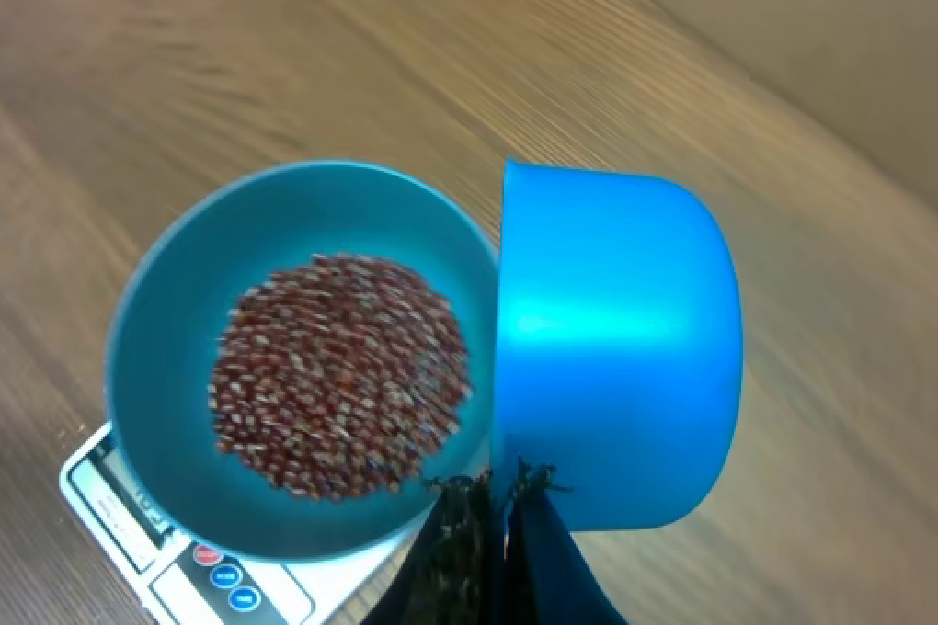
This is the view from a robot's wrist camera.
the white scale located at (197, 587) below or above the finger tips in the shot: below
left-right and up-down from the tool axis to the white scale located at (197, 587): 153 millimeters to the left, 180 millimeters down
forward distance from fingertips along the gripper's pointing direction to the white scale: 130 millimeters
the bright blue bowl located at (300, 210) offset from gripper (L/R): 103 millimeters to the left
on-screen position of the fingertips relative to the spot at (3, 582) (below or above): above
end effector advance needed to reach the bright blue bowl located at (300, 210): 205 millimeters
